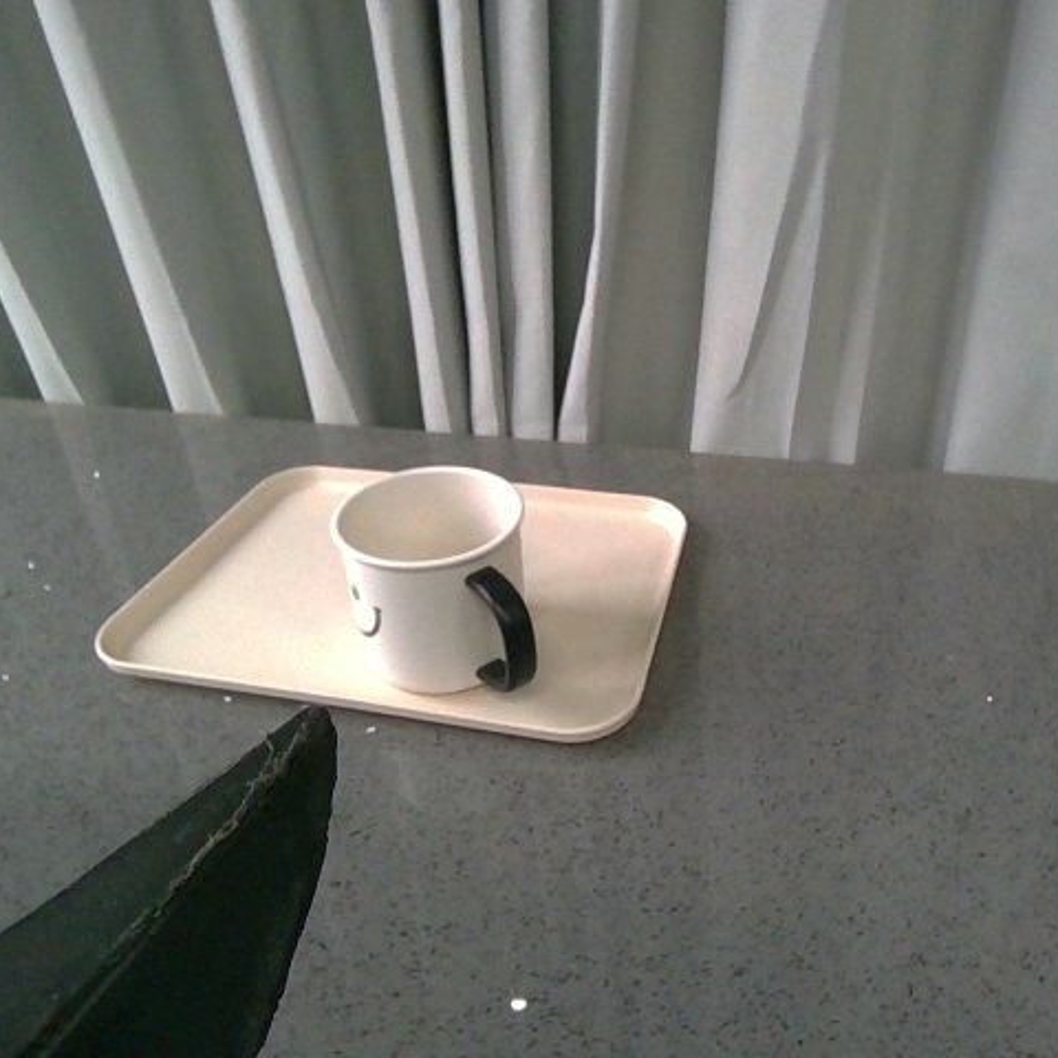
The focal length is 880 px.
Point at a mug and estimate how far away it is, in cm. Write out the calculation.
Pixel: (430, 534)
Opposite edges: (423, 468), (442, 694)
Size in pixels = √((442 - 423)² + (694 - 468)²) = 227 px
Real size ≈ 12.1 cm
Depth = focal length × real size / size in pixels = 880 × 12.1 / 227 = 46.9 cm
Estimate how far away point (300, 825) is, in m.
0.088
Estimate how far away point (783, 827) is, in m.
0.379
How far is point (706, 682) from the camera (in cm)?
45.8
